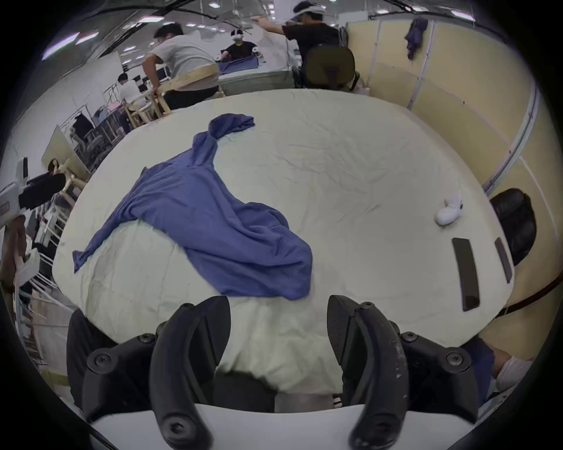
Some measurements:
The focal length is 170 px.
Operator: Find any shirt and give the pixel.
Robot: column 213, row 219
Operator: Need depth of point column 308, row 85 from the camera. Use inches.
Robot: 41.4
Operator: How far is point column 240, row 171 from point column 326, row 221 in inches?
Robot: 8.6
